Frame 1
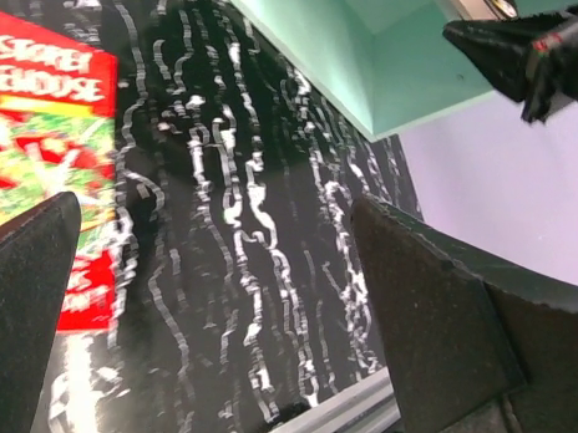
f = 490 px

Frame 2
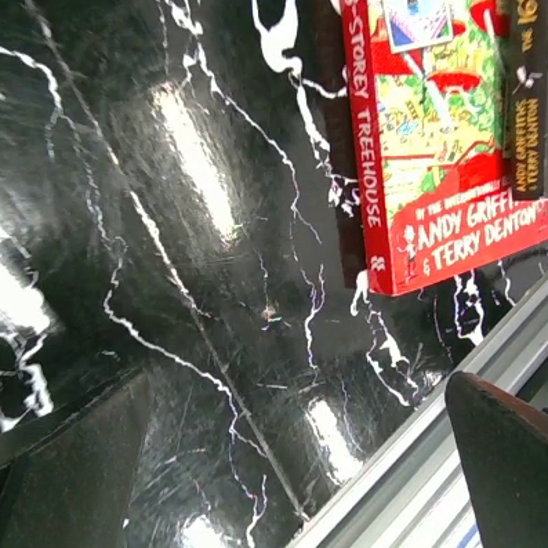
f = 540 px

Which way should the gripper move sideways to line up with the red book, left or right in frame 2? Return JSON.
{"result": "right"}
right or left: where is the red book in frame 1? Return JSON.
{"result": "left"}
